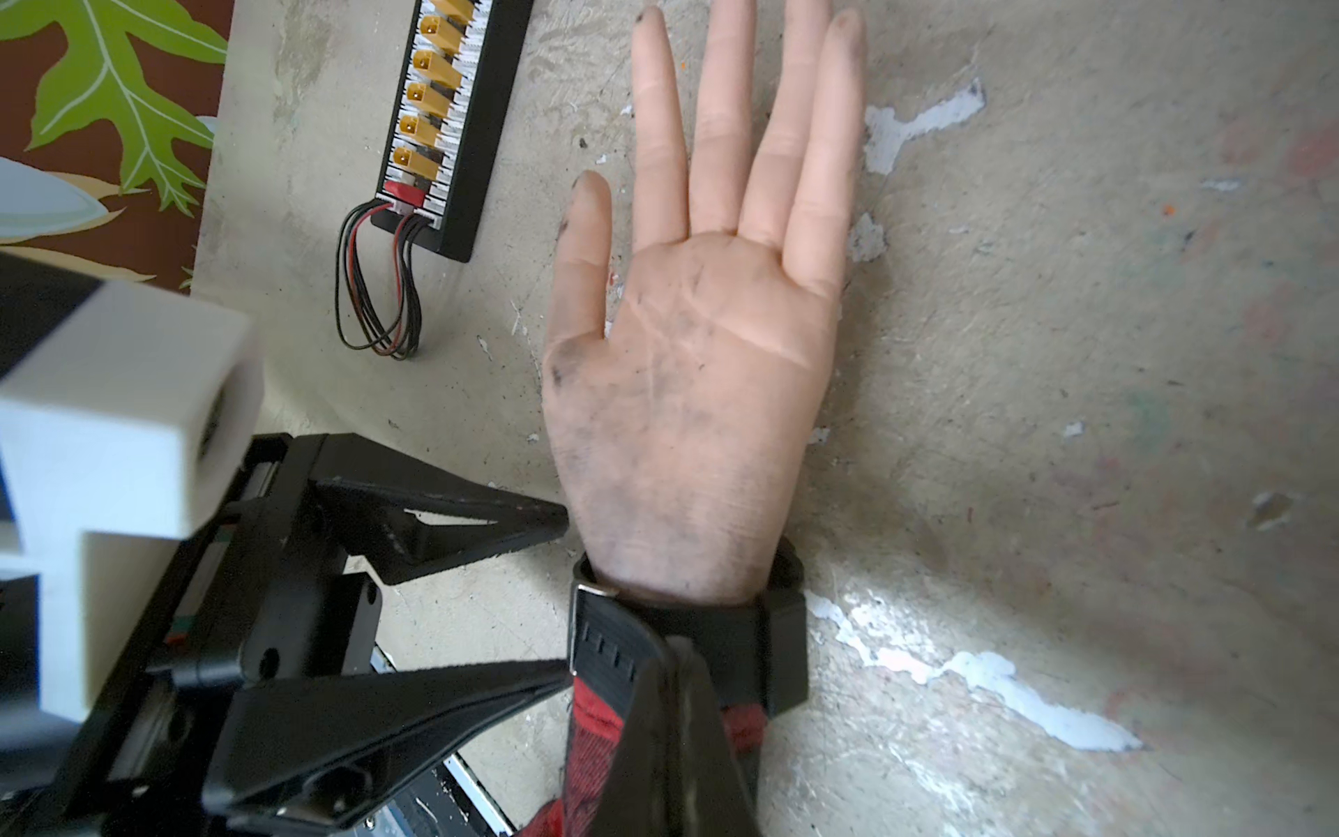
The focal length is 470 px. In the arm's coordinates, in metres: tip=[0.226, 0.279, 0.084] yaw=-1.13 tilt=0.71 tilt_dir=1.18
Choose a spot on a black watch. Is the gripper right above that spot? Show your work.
Black watch: at (746, 640)
Where the gripper would land: (712, 645)
Gap right in the image: about 0.006 m
Gap up in the image: about 0.001 m
Image right, in the arm's axes = (cos(yaw), sin(yaw)) = (cos(-1.13), sin(-1.13)) = (0.427, -0.904)
Image up, in the arm's axes = (-sin(yaw), cos(yaw)) = (0.904, 0.427)
Move = gap right * image right + gap up * image up = 0.006 * (0.427, -0.904) + 0.001 * (0.904, 0.427) = (0.003, -0.005) m
Goal = tip + move = (0.226, 0.279) + (0.003, -0.005) = (0.229, 0.274) m
Length of the move = sqrt(0.003^2 + (-0.005)^2) = 0.006 m
Lined up (within 0.02 m)? 0.006 < 0.02, so yes
